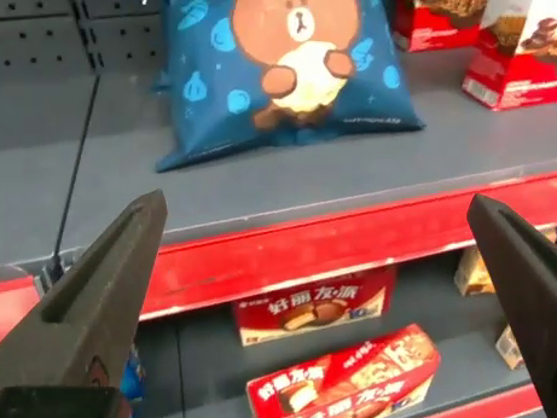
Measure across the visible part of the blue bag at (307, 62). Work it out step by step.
Actual span ≈ 16.2 cm
Opposite edges: (170, 85), (393, 48)
Span in pixels = √((393 - 170)² + (85 - 48)²) = 226 px
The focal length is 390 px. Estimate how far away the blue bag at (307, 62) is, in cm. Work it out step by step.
Distance from the camera = focal length · actual span / span in pixels = 390 · 16.2 / 226 = 28.0 cm
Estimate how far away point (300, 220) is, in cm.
24.6
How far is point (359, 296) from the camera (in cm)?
63.7
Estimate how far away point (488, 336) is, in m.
0.658
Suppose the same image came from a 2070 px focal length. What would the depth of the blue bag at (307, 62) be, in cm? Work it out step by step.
Distance from the camera = focal length · actual span / span in pixels = 2070 · 16.2 / 226 = 148.4 cm
